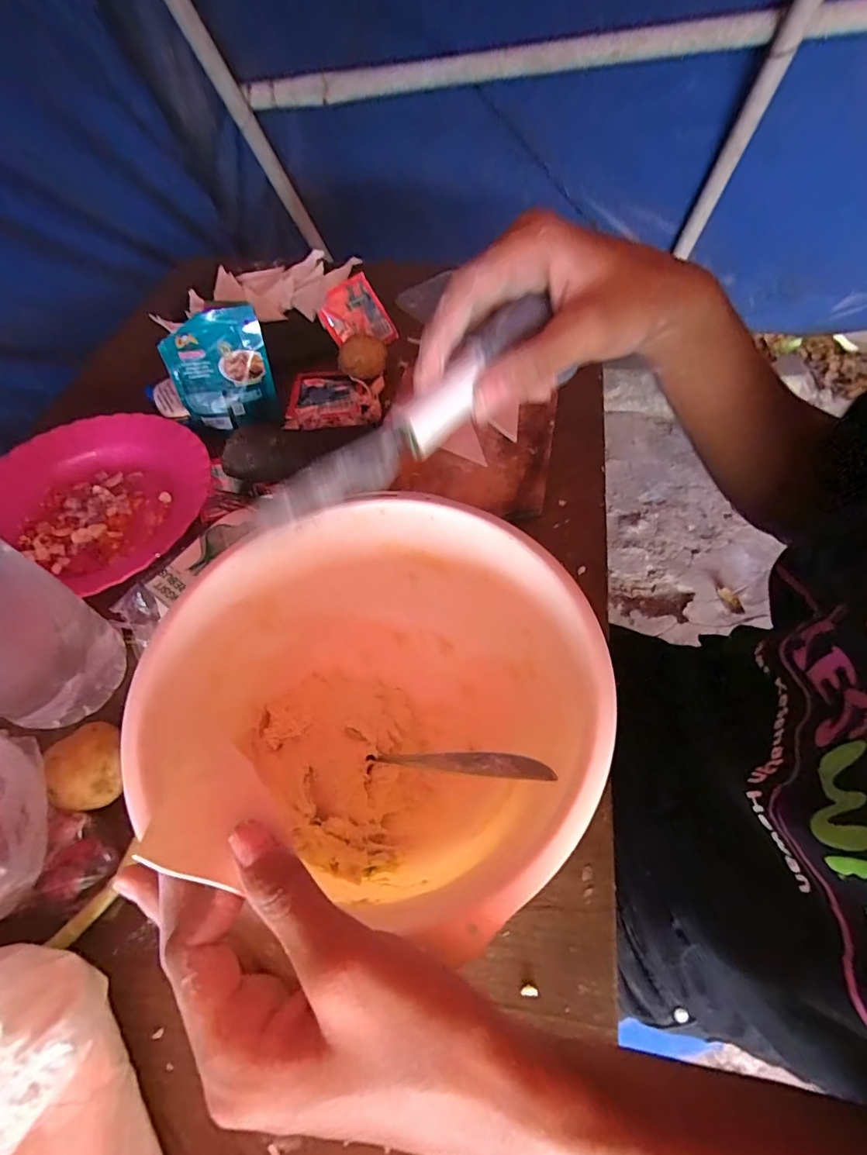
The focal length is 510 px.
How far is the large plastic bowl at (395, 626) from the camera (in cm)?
30.9
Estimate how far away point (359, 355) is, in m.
0.534
